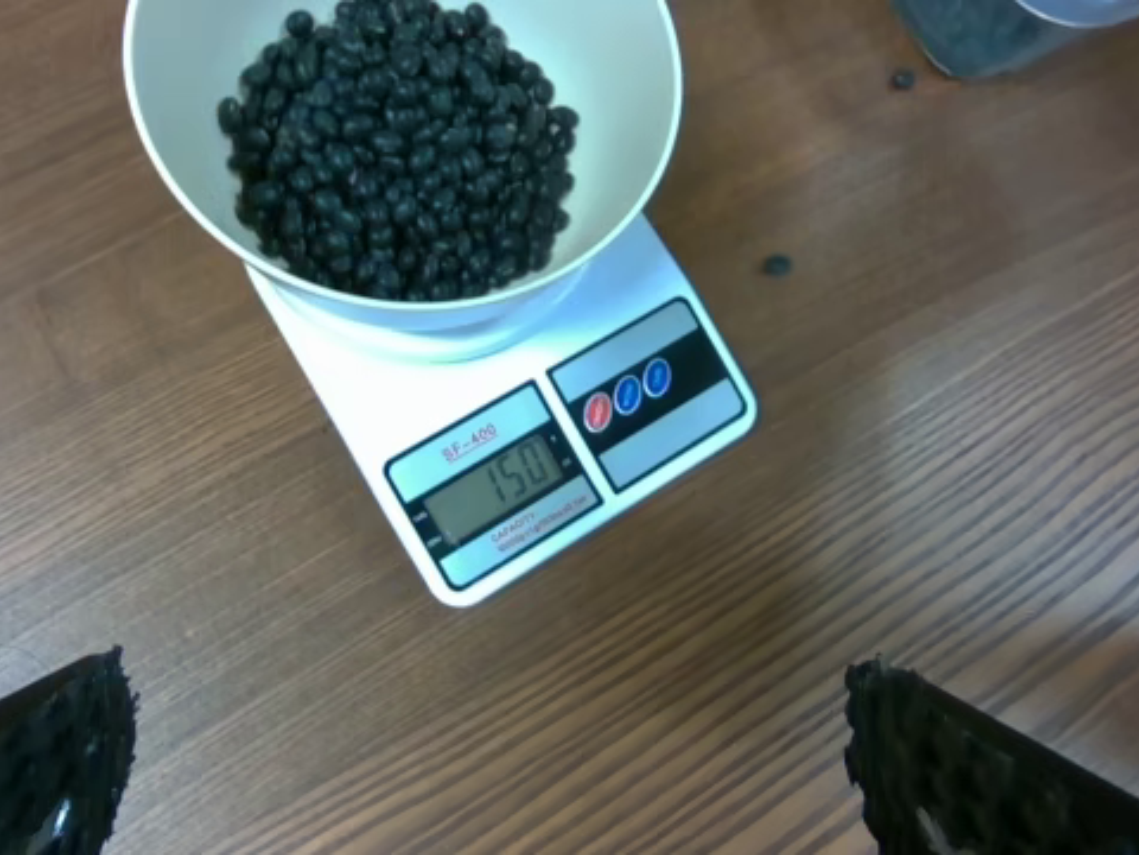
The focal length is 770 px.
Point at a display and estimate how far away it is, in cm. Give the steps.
Position in the image: (518, 476)
Endpoints: (438, 524), (552, 455)
Apparent span = sqrt((552 - 438)^2 + (524 - 455)^2) = 133 px
Real span: about 5.1 cm
Distance = focal length * real span / apparent span = 770 * 5.1 / 133 = 29.5 cm
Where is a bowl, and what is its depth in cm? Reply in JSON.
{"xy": [603, 46], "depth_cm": 27.4}
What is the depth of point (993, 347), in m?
0.355
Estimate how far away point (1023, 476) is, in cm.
34.4
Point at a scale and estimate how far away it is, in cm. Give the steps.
Position in the image: (523, 423)
Endpoints: (348, 445), (673, 259)
Apparent span = sqrt((673 - 348)^2 + (445 - 259)^2) = 374 px
Real span: about 15.1 cm
Distance = focal length * real span / apparent span = 770 * 15.1 / 374 = 31.1 cm
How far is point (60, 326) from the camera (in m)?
0.303
